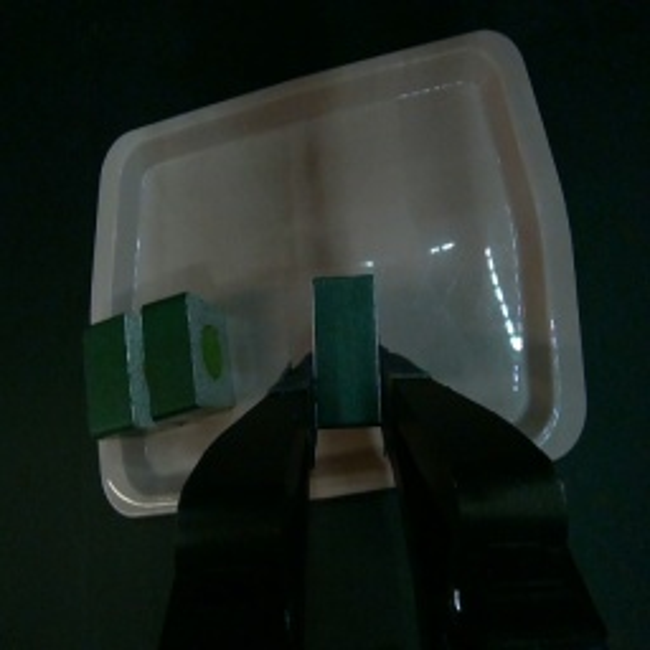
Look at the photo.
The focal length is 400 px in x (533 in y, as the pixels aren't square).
Which of pixel column 29, row 290 and pixel column 382, row 481 is at the front, depth-wise?
pixel column 382, row 481
Depth to pixel column 90, row 313, please. I need it in centimetres.
22.0
When you look at this photo, can you tell me which of the two, pixel column 615, row 519 or pixel column 82, row 562, is positioned farther away from the camera that took it?
pixel column 82, row 562
Can you tell how far the green cube at column 158, row 364 is from the camera (centimetres)?
16.7
Report the point-to-point distance between pixel column 615, row 519 and the green cube at column 158, row 364. I need it in centimetres.
19.2
